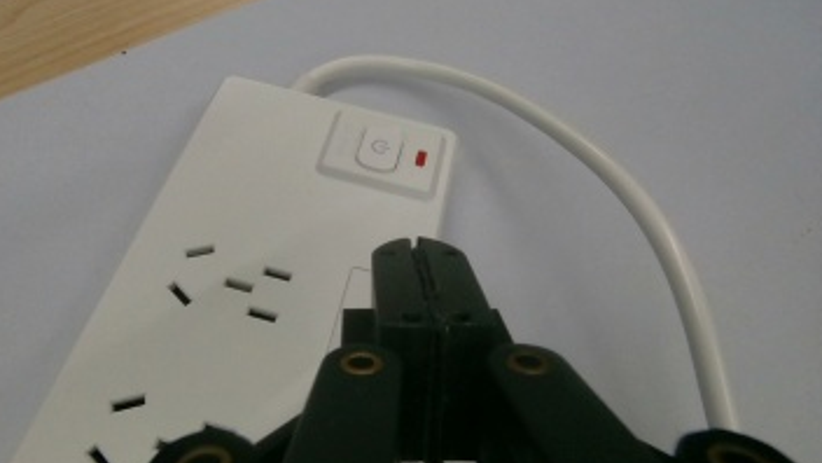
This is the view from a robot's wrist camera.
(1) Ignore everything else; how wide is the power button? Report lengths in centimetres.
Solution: 1.4
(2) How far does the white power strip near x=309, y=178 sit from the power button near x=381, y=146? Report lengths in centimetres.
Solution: 2.6
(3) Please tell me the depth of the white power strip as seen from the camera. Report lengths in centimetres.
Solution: 15.9
